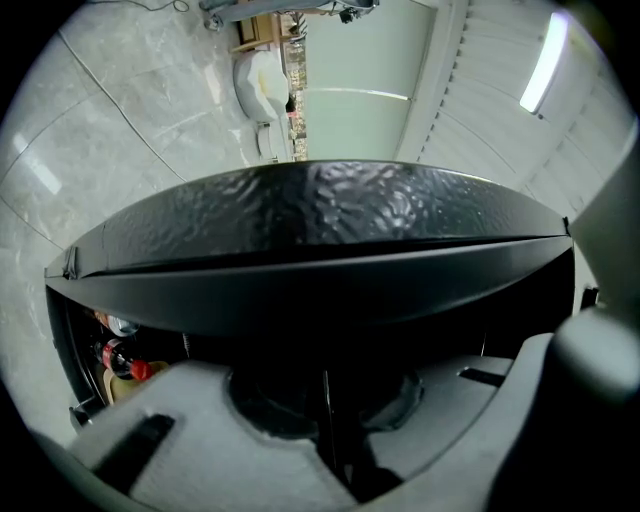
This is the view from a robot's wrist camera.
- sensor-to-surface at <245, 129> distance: 4.2 ft
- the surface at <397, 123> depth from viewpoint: 6.7 ft
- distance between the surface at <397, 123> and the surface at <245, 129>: 8.5 ft
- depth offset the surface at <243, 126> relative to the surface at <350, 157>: -5.1 ft
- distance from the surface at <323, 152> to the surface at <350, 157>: 1.9 ft
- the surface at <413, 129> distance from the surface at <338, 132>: 4.5 ft
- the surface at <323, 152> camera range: 8.7 ft
